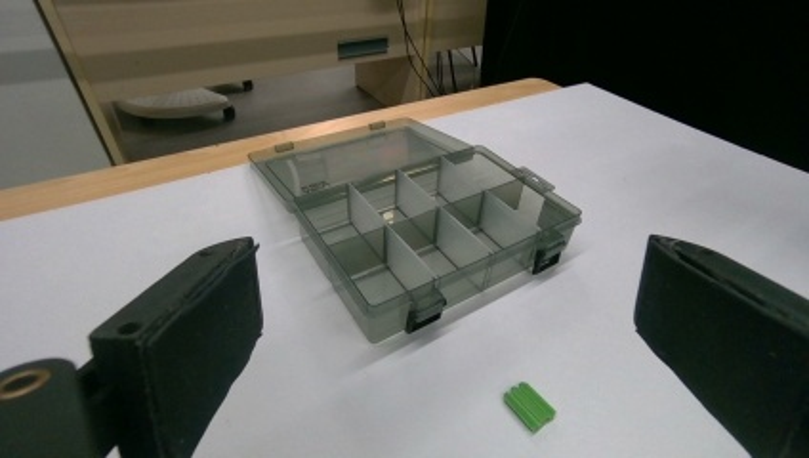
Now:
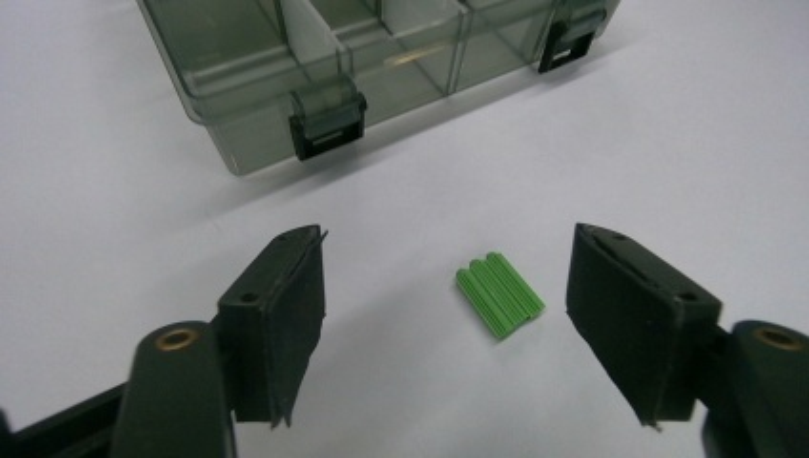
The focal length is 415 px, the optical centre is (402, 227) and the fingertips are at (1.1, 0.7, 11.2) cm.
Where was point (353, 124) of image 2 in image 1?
[438, 313]
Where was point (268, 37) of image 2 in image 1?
[374, 260]
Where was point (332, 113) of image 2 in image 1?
[430, 308]
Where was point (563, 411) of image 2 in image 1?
out of view
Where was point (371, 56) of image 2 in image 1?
[449, 279]
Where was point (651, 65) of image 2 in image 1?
[598, 265]
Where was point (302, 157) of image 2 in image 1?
[409, 331]
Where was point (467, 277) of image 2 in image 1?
[510, 396]
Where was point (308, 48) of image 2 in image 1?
[406, 270]
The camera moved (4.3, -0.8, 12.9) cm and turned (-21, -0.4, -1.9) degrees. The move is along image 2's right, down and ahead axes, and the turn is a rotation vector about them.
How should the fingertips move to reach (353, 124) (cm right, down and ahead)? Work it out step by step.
Same point in image 1: (438, 313)
Lens distortion: small
Corrected for the turn = (438, 313) rotated by (21, 0.4, 1.9) degrees = (440, 160)
Shift in x = 440 - 353 = 87 px
Pixels from centre = 440 - 402 = 38 px
Depth = (focal length · move right - pixels from centre · move ahead) / shift = (415 · 4.3 - 38 · 12.9) / 87 = (1784.5 - 490.2) / 87 = 1294.3 / 87 = 14.9 cm
Right of the camera = (x - centre x) · depth / focal length = (353 - 402) · 14.9 / 415 = -1.8 cm
Down from the camera = (y - centre y) · depth / focal length = (124 - 227) · 14.9 / 415 = -3.7 cm
Offset = (right, down, depth) - fingertips = (-1.8, -3.7, 14.9) - (1.1, 0.7, 11.2) = (-2.9, -4.4, 3.7) cm
Would closing now pinch that exact spot? no
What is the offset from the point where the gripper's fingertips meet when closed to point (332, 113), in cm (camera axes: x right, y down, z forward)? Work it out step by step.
Same point in image 1: (430, 308)
Lens distortion: small
Corrected for the turn = (430, 308) rotated by (21, 0.4, 1.9) degrees = (433, 155)
Shift in x = 433 - 332 = 101 px
Pixels from centre = 433 - 402 = 31 px
Depth = (focal length · move right - pixels from centre · move ahead) / shift = (415 · 4.3 - 31 · 12.9) / 101 = (1784.5 - 399.9) / 101 = 1384.6 / 101 = 13.7 cm
Right of the camera = (x - centre x) · depth / focal length = (332 - 402) · 13.7 / 415 = -2.3 cm
Down from the camera = (y - centre y) · depth / focal length = (113 - 227) · 13.7 / 415 = -3.8 cm
Offset = (right, down, depth) - fingertips = (-2.3, -3.8, 13.7) - (1.1, 0.7, 11.2) = (-3.4, -4.5, 2.5) cm
Would closing now pinch that exact spot? no
